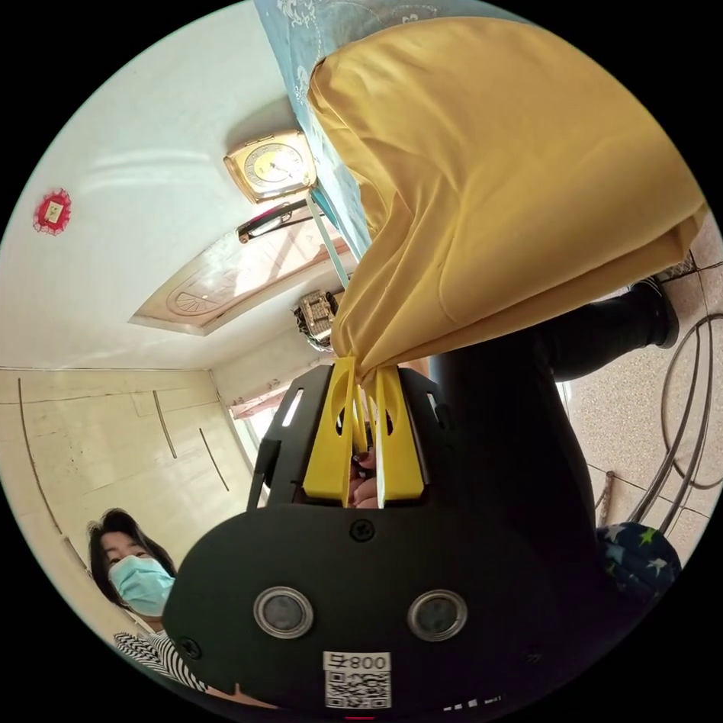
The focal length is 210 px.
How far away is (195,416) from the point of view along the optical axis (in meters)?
2.41

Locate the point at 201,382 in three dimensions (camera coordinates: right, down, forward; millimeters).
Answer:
(-2460, 311, 2740)

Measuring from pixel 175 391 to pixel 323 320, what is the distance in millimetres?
2242

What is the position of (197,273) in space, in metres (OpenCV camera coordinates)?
(-1.178, -0.638, 1.196)

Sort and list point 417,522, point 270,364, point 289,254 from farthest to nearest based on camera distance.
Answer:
1. point 270,364
2. point 289,254
3. point 417,522

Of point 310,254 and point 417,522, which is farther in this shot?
point 310,254

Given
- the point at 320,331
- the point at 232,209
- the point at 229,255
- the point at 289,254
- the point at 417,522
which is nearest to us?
the point at 417,522

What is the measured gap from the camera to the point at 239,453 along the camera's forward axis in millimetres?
2965

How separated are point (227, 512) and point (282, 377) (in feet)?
6.93

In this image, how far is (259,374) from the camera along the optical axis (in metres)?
2.95

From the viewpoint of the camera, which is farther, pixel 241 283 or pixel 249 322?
pixel 249 322

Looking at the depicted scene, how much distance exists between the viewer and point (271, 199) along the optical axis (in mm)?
821

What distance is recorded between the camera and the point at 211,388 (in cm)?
290.6

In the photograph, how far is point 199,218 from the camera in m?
0.77

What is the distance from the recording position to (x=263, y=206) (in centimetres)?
91.1

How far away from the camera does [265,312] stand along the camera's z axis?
2.18 metres

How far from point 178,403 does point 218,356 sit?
891mm

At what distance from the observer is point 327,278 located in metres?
2.06

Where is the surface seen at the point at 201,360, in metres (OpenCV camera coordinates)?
(-2.282, -0.025, 2.552)

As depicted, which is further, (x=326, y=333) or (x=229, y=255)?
(x=326, y=333)

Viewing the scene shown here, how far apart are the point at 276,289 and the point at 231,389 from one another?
1953 mm

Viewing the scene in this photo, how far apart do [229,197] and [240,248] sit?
19.71 inches

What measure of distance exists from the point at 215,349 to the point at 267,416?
4.371 ft
